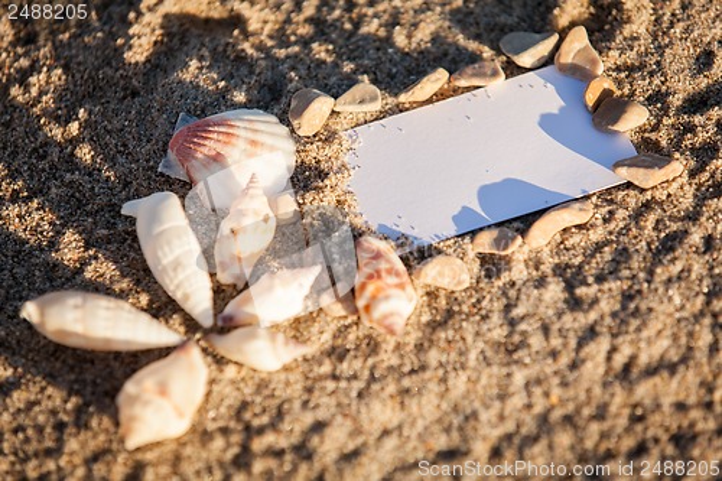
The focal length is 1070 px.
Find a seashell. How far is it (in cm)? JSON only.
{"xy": [96, 322], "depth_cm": 30.1}
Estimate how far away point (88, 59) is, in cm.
38.3
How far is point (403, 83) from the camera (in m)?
0.37
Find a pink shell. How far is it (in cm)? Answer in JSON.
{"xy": [383, 286], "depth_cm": 31.0}
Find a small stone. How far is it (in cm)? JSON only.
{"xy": [647, 169], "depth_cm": 33.8}
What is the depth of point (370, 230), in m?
0.34
